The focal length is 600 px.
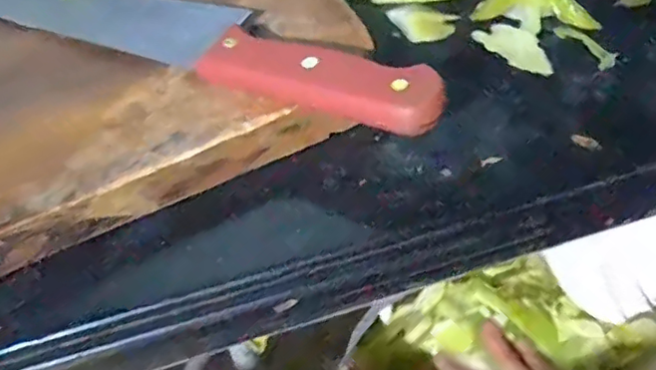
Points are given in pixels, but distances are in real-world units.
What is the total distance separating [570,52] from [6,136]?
0.273m

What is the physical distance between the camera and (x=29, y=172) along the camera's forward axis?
0.262 meters

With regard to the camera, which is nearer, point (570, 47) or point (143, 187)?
point (143, 187)

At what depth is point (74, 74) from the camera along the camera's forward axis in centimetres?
29.7

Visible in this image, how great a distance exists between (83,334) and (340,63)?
0.510 ft

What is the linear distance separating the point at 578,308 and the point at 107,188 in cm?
44.3

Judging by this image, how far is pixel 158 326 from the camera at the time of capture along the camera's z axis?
257mm

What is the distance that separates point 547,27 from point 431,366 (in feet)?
1.098

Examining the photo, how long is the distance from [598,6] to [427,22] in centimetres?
9.3

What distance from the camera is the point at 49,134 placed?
10.81 inches

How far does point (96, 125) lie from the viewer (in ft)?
0.908

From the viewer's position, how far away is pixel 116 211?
0.876 feet

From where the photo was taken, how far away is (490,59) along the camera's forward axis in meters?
0.311

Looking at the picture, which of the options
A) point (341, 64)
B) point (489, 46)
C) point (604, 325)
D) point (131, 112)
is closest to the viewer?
point (341, 64)

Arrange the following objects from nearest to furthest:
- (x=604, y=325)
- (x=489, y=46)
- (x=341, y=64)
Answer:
(x=341, y=64) → (x=489, y=46) → (x=604, y=325)

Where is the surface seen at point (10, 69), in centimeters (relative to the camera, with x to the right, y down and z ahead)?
(-15.6, -5.7, 30.5)

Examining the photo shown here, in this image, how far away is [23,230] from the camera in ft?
0.845

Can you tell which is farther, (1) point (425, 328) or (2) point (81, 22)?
(1) point (425, 328)

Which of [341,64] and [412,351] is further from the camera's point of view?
[412,351]

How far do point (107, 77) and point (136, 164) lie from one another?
0.058m

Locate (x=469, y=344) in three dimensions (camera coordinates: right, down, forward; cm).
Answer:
(12.9, 14.5, 54.4)

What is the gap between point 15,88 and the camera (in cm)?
29.6

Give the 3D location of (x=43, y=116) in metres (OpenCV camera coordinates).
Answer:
(-0.129, -0.031, 0.282)
